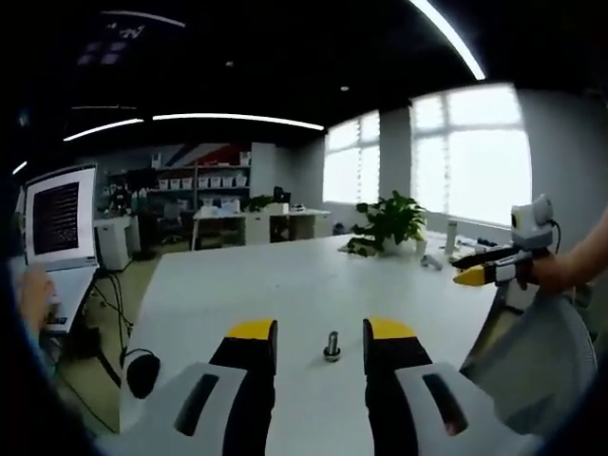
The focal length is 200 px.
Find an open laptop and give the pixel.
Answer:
(60,214)

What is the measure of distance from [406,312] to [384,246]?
54.7 centimetres

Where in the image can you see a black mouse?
[142,373]

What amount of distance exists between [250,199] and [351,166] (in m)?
2.12

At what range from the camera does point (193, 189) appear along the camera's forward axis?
4621mm

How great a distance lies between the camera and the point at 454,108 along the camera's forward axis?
6.221 ft

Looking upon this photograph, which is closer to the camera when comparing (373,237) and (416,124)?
(373,237)

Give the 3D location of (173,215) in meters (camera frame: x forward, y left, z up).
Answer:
(4.318, 3.872, 0.442)

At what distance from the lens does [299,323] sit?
1.565 ft

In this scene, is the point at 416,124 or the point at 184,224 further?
the point at 184,224

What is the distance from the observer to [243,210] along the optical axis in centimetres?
354.8

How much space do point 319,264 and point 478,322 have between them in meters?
0.71

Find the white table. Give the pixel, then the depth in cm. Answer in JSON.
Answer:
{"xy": [275, 285], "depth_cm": 69.0}

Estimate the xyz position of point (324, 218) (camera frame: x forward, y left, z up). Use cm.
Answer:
(369.6, -10.6, 23.5)

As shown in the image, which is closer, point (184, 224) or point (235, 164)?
point (184, 224)

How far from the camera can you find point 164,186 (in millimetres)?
4145

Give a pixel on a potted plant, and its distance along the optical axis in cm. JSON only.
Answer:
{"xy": [391, 220], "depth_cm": 102.9}

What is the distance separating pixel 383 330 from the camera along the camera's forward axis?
0.09 meters

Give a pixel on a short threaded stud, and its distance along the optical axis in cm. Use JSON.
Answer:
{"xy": [332, 345], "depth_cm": 34.2}

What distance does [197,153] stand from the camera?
183.37 inches

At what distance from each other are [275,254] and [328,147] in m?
4.12

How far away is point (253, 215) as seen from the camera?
3.09 metres
